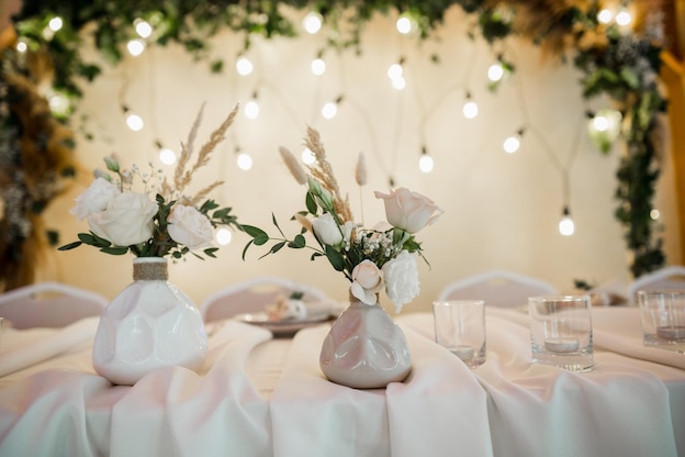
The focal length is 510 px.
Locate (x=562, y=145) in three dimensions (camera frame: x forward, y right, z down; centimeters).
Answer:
(351, 152, -57)

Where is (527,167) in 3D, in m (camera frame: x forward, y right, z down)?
(3.49, 1.27, -0.42)

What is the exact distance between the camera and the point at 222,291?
2.57m

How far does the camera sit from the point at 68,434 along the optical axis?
0.85 metres

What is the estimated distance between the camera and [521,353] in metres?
1.12

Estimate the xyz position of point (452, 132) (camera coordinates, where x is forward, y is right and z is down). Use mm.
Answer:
(3491, 758, -660)

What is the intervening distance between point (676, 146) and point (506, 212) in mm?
1567

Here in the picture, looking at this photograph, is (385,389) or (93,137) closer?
(385,389)

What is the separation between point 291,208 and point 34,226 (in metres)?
1.62

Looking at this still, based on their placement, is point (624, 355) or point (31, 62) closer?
point (624, 355)

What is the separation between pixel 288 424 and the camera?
814 millimetres

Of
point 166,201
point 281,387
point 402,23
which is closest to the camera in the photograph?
point 281,387

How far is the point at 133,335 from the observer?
997 millimetres

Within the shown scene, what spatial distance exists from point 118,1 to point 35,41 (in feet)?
1.89

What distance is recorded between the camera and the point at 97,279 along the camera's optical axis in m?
3.32

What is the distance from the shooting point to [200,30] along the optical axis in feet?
11.1

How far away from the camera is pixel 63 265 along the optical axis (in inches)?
131

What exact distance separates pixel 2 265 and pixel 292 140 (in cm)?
196

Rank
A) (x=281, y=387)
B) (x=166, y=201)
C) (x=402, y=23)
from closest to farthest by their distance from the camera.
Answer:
(x=281, y=387) → (x=166, y=201) → (x=402, y=23)

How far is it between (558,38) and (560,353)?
307 centimetres

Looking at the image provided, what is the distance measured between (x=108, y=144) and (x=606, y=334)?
3180 mm

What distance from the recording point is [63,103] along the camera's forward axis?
129 inches
